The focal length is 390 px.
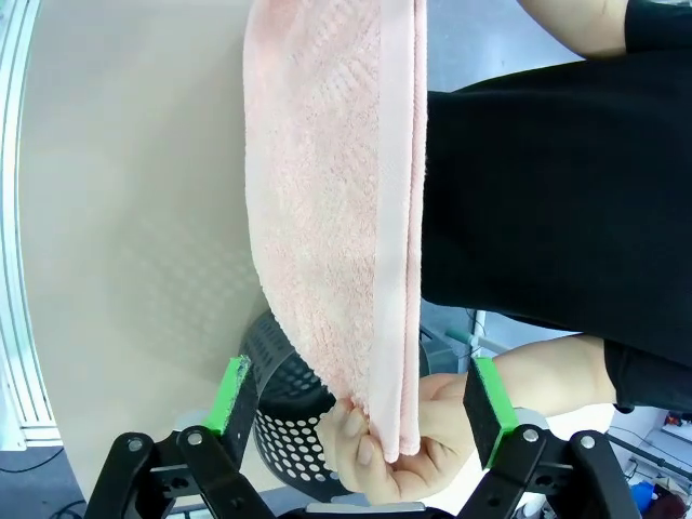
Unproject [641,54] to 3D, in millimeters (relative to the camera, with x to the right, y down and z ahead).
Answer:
(354, -254, 322)

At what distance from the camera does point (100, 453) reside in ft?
1.590

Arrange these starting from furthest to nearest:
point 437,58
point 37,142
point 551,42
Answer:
point 551,42, point 437,58, point 37,142

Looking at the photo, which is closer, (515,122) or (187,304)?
(515,122)

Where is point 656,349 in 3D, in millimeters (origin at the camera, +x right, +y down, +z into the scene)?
(369, 100, 354)

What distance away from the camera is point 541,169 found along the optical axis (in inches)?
17.36

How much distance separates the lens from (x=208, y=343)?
1.800 ft

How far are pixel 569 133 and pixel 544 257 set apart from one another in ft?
0.527

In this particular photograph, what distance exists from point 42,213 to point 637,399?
82.6cm

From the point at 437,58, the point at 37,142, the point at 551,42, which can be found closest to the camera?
the point at 37,142

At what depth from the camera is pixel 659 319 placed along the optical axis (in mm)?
342

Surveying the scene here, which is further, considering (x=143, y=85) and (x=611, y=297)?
(x=143, y=85)

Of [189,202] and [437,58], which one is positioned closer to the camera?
[189,202]

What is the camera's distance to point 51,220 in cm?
41.8

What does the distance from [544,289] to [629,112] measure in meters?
0.253

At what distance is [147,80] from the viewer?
0.446m

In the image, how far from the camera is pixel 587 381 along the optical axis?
422 mm

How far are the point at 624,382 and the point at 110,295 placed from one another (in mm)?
696

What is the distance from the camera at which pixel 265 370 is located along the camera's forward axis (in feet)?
1.326

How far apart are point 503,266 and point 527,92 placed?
24.9 centimetres

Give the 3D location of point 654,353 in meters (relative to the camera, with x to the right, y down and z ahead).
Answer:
(0.371, 0.105, 0.360)

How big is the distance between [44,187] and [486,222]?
61.4cm

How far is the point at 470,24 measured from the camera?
5.614 ft
